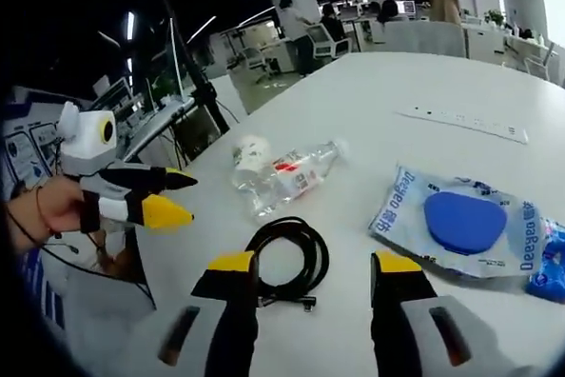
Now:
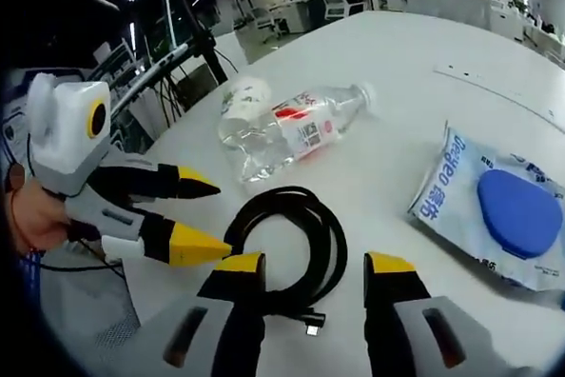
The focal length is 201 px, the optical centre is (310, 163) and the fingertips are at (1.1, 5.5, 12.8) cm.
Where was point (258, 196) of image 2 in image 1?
[265, 225]
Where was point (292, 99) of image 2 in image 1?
[286, 155]
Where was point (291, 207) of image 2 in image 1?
[290, 231]
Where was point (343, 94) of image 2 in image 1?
[323, 148]
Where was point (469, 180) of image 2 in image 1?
[417, 202]
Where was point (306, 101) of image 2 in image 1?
[296, 157]
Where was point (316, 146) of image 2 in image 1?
[305, 188]
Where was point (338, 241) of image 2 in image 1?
[322, 250]
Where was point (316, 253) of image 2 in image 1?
[307, 259]
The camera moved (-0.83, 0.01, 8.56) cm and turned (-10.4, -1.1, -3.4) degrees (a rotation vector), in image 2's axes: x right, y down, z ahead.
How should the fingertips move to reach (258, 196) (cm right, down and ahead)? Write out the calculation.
Match in image 1: (265, 225)
Lens distortion: too large to triangulate
Depth ≈ 18.8 cm
Right of the camera ≈ -5.0 cm
Down from the camera ≈ 3.2 cm
From the fingertips = (right, down, depth) − fingertips = (-5.0, 3.2, 18.8) − (1.1, 5.5, 12.8) = (-6.1, -2.3, 6.0) cm
Between the fingers? no
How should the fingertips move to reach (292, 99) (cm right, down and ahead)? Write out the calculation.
Match in image 1: (286, 155)
Lens distortion: too large to triangulate
Depth ≈ 19.8 cm
Right of the camera ≈ -1.8 cm
Down from the camera ≈ -6.6 cm
From the fingertips = (right, down, depth) − fingertips = (-1.8, -6.6, 19.8) − (1.1, 5.5, 12.8) = (-2.9, -12.1, 7.0) cm
Between the fingers? no
